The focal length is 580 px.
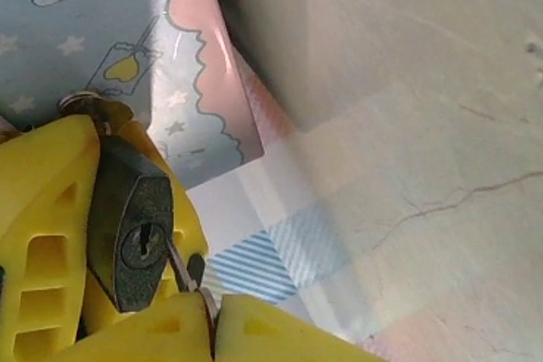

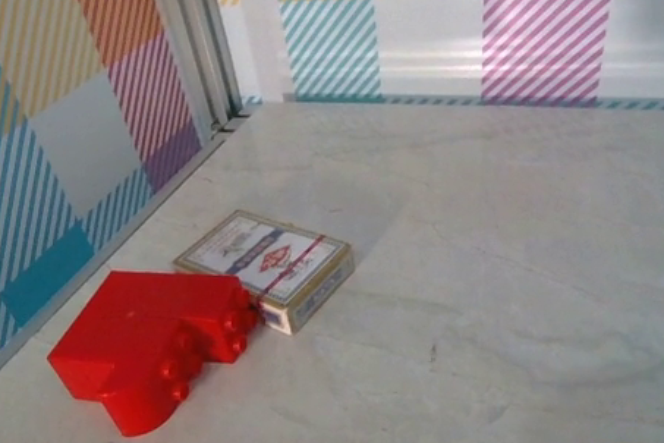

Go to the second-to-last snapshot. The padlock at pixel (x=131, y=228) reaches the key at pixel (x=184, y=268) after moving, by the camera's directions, 0.5 in right, 0.5 in down and 0.6 in forward.
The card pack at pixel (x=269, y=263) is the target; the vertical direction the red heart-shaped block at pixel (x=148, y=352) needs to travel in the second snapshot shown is up.
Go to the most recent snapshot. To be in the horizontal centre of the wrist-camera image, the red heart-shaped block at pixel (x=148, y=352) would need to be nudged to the right.
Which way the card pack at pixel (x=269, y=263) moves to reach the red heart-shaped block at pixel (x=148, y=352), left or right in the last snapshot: left.
